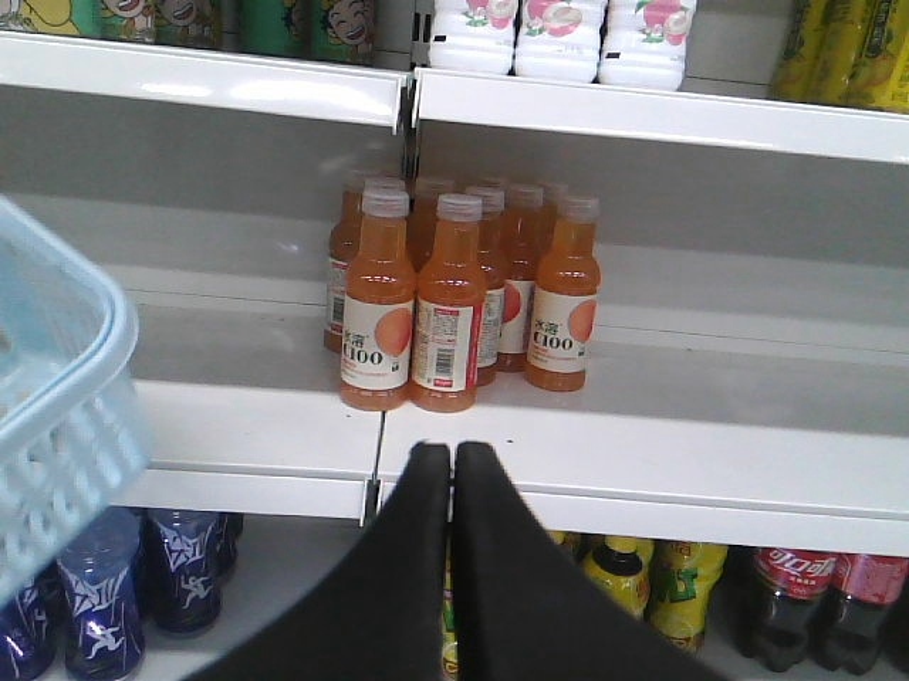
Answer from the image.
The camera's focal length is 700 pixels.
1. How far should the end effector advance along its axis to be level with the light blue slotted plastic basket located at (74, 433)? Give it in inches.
About 7.4 inches.
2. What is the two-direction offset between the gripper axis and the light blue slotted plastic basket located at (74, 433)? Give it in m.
It's 0.173 metres to the left and 0.097 metres down.
